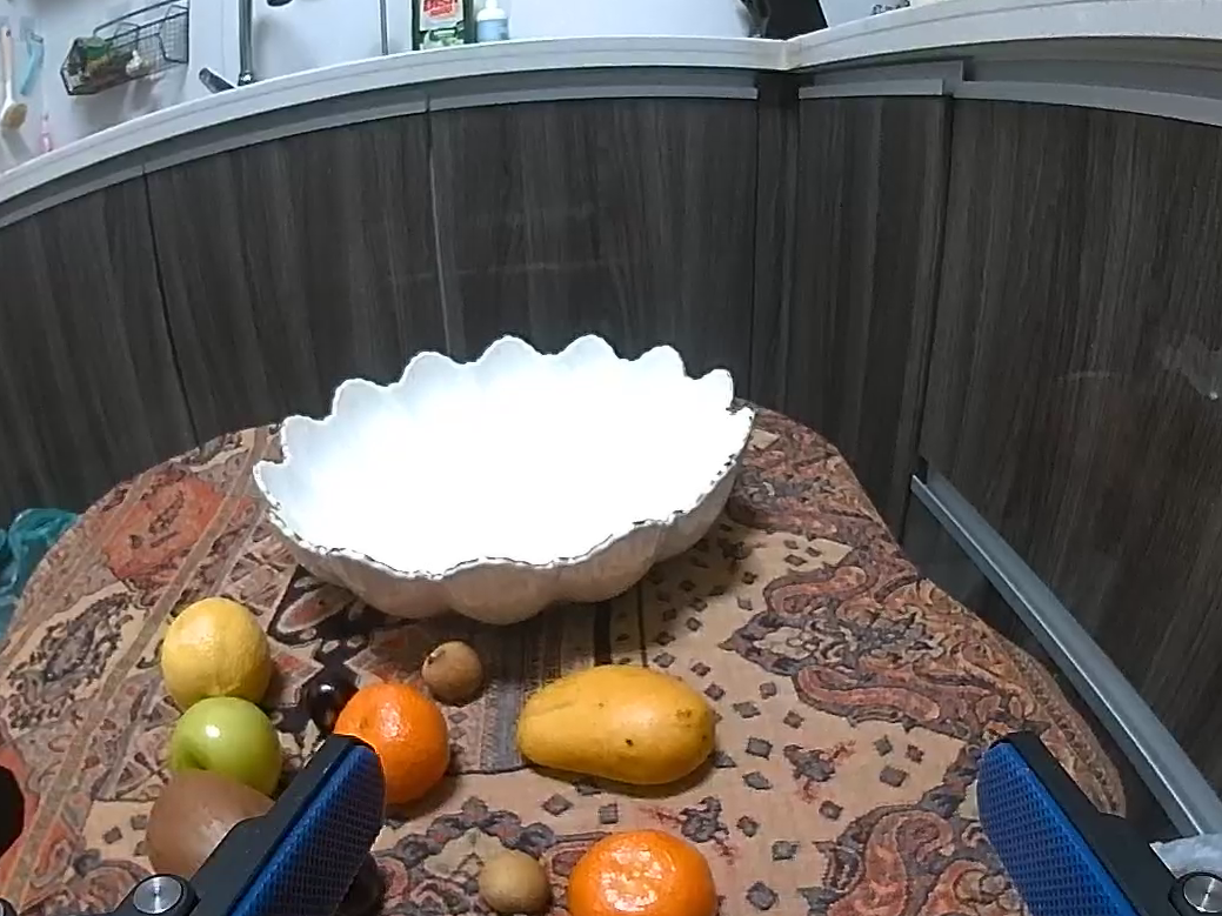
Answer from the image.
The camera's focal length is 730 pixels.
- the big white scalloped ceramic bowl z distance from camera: 459 mm
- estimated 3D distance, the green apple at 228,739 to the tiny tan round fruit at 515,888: 124 mm
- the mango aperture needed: 44 mm
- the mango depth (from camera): 255 mm
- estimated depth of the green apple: 227 mm
